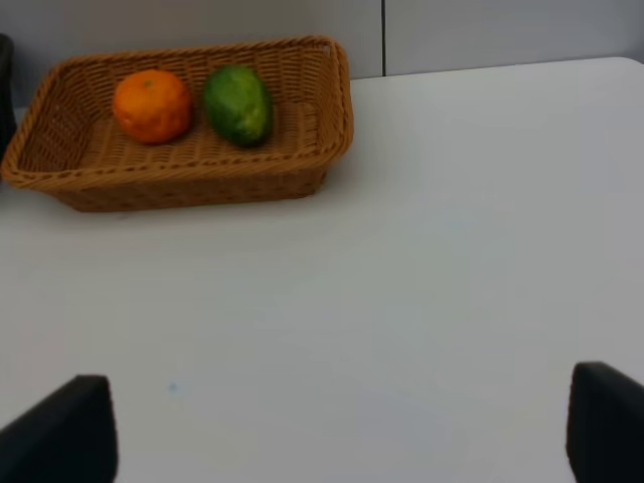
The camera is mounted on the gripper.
Would the centre of the photo get closer to the orange seen at [153, 103] if the orange seen at [153, 103] were nudged slightly rightward? yes
If this image were displayed normally, would the part of the tan basket seen at [70, 153] show up on the right or left half? left
If the camera pans left, will the tan basket seen at [70, 153] drift toward the middle of the frame? yes
